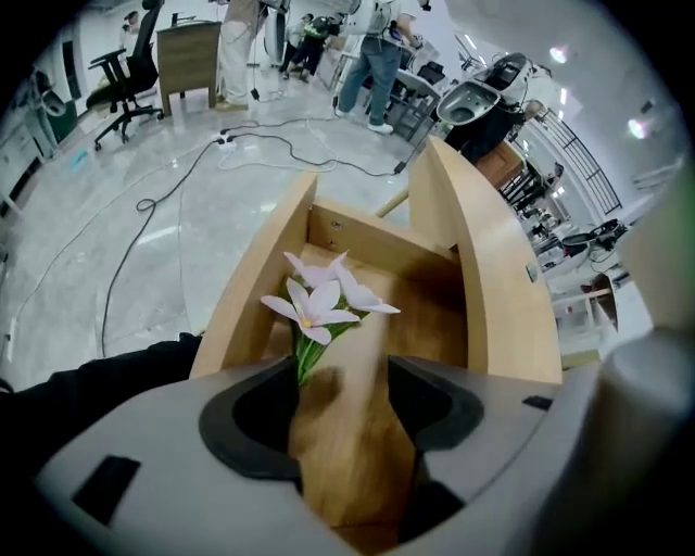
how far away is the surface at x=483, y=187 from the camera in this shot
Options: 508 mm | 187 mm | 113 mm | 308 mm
308 mm
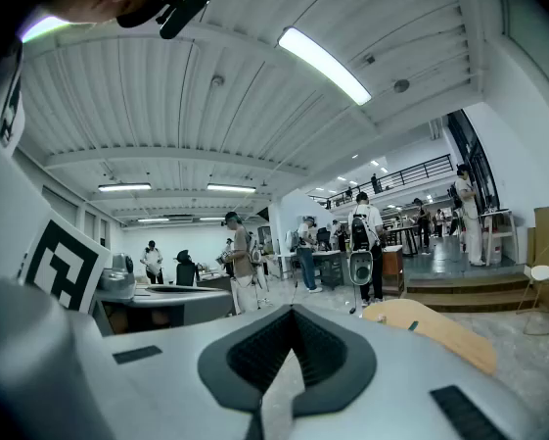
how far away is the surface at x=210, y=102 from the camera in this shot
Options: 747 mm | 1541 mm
1541 mm
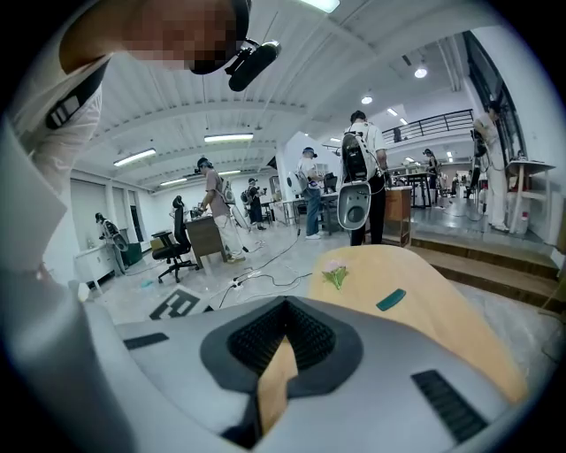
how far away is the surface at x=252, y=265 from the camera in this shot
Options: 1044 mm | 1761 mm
1761 mm
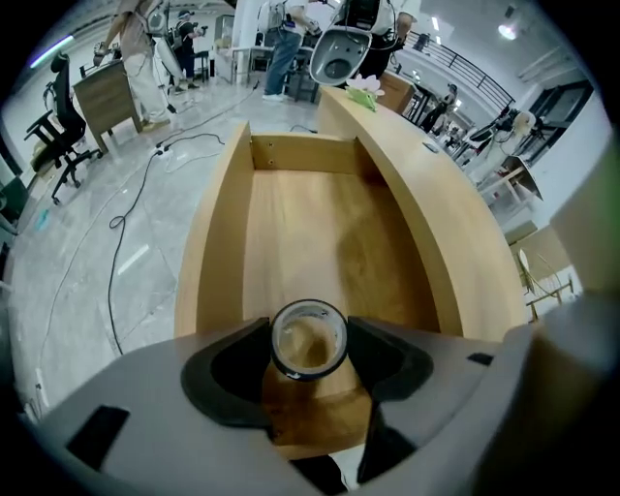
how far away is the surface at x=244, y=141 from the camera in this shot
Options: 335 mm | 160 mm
160 mm
